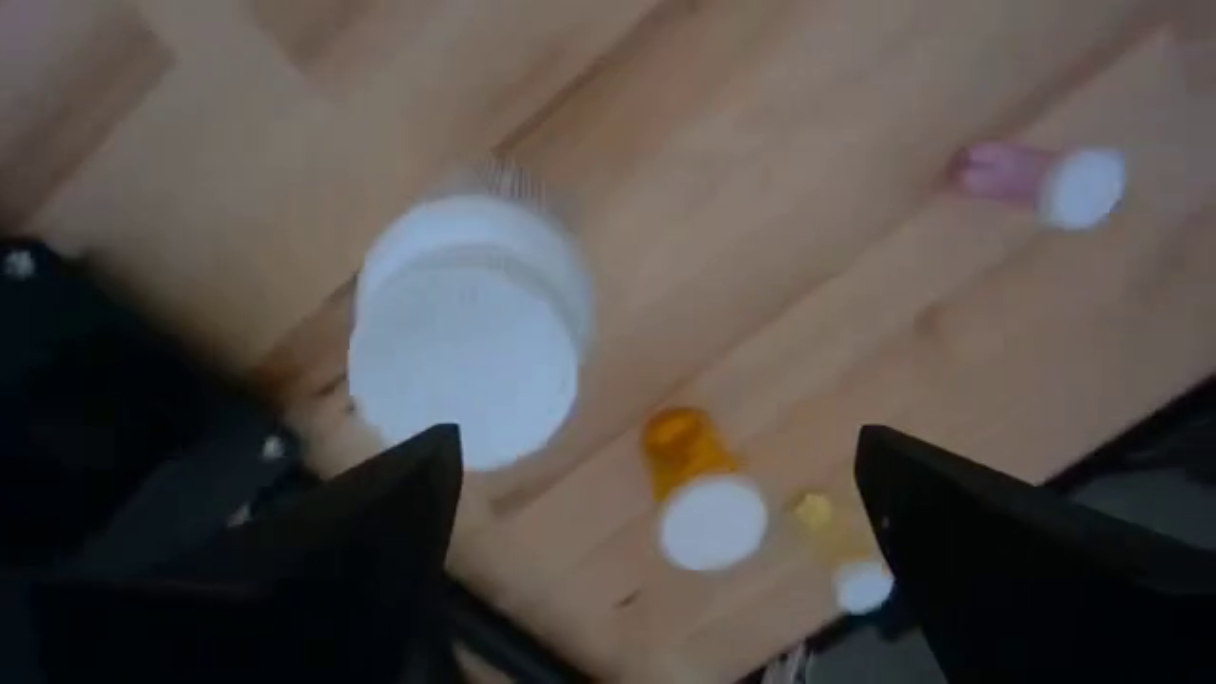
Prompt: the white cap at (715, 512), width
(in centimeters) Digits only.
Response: 4.4

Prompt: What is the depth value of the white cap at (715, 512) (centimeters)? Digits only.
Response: 24.5

